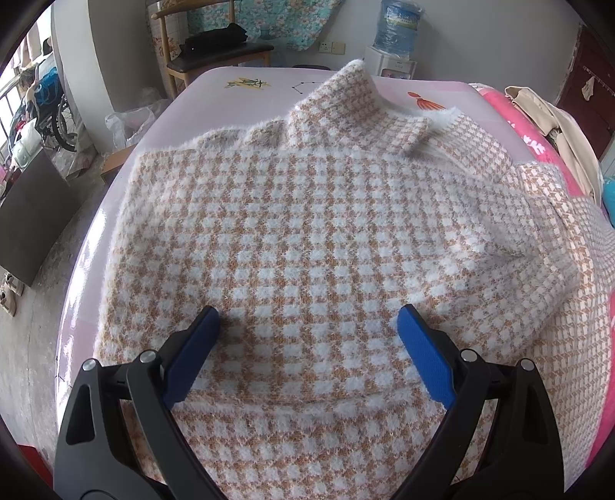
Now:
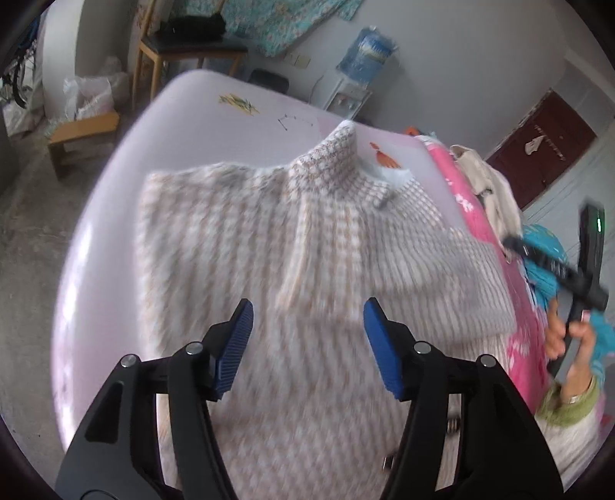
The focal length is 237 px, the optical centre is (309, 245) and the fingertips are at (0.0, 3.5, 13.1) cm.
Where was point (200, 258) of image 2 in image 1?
[167, 221]
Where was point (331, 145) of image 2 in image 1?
[335, 83]
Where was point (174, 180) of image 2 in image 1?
[151, 154]
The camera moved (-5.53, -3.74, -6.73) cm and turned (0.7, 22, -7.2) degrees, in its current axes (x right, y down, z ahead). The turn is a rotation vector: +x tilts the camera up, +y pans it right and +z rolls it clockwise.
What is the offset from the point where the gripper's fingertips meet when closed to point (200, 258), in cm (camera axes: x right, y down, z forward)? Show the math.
Match in image 1: (167, 221)
Lens distortion: too large to triangulate
Depth by eye ≈ 15.3 cm
Right of the camera ≈ -7.6 cm
Down from the camera ≈ 0.9 cm
Offset = (right, down, depth) − fingertips = (-7.6, 0.9, 15.3) − (0.0, 3.5, 13.1) = (-7.6, -2.6, 2.2) cm
If I closed now, would that point be between the fingertips? no
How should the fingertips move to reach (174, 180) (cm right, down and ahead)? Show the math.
Match in image 1: (151, 154)
Lens distortion: too large to triangulate
Depth by eye ≈ 16.3 cm
Right of the camera ≈ -10.8 cm
Down from the camera ≈ -5.2 cm
Offset = (right, down, depth) − fingertips = (-10.8, -5.2, 16.3) − (0.0, 3.5, 13.1) = (-10.8, -8.7, 3.2) cm
If I closed now, would that point be between the fingertips? no
